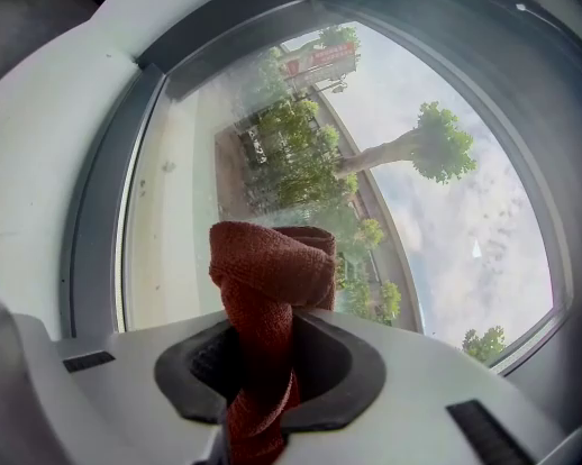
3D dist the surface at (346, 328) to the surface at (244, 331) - 2 inches
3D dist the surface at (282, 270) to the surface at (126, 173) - 16 inches
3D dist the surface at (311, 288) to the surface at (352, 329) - 1 inch
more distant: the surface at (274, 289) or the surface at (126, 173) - the surface at (126, 173)
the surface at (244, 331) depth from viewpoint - 3 inches
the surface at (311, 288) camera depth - 3 inches
